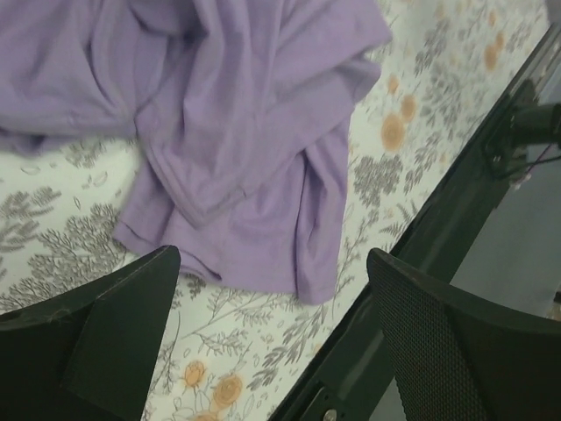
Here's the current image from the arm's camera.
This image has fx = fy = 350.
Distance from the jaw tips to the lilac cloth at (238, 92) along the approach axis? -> Roughly 5 inches ahead of the tips.
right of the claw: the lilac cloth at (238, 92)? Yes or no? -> no
